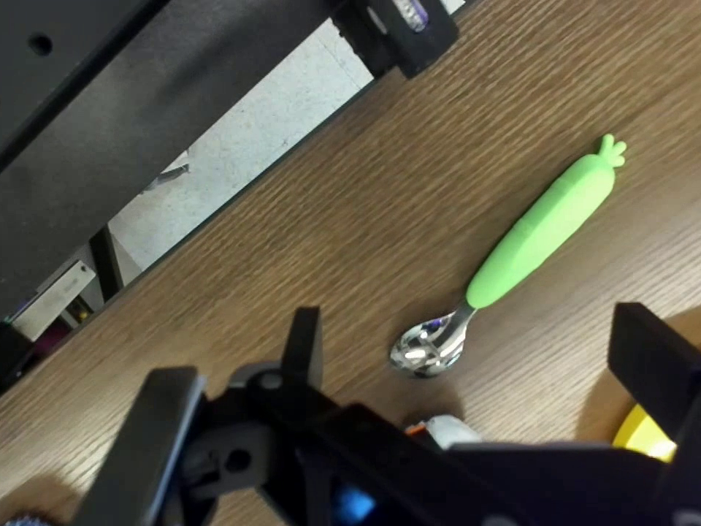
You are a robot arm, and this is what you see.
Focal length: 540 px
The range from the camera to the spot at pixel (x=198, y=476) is 0.110 m.
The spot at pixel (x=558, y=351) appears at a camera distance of 0.282 m.
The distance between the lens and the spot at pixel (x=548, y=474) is 0.087 m.
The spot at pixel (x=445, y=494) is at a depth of 0.073 m.
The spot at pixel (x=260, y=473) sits 0.116 m from the camera.
